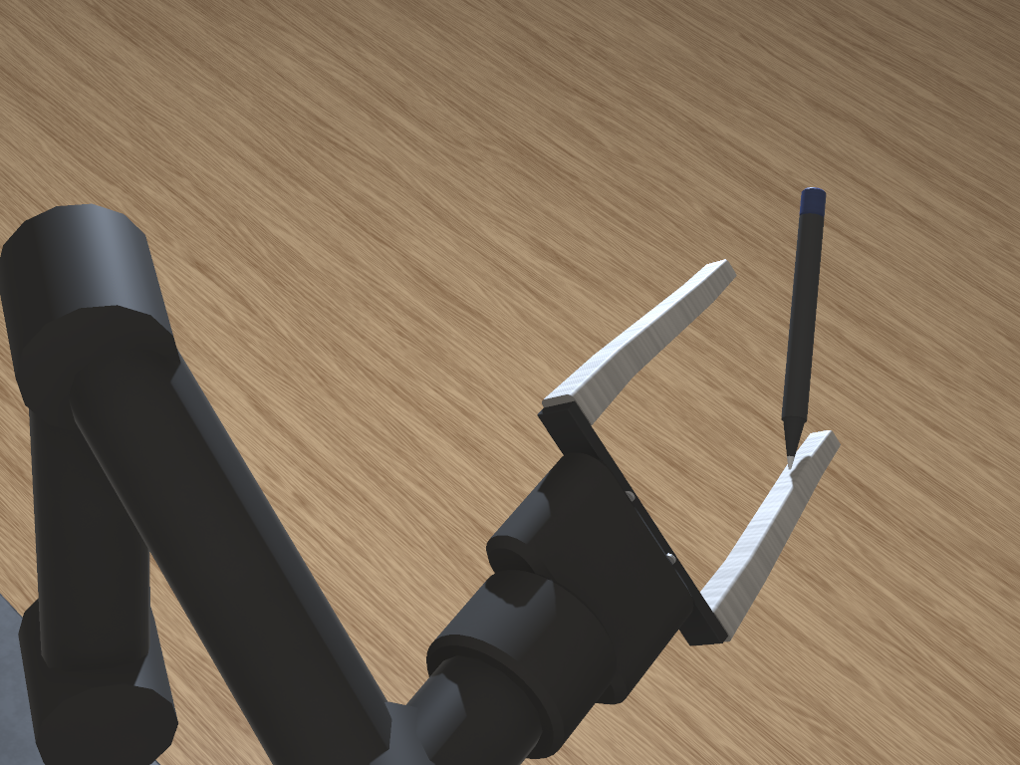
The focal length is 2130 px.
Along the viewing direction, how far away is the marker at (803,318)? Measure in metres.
0.99 metres
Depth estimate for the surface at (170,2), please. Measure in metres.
3.61 metres
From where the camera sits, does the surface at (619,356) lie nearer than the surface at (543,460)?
yep
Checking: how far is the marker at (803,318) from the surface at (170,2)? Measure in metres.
2.79 metres
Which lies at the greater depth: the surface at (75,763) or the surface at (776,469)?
the surface at (776,469)
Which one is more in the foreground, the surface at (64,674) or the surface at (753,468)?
the surface at (64,674)
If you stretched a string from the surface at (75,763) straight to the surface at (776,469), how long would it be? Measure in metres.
1.95 metres
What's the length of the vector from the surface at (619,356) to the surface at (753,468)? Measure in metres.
1.95 metres
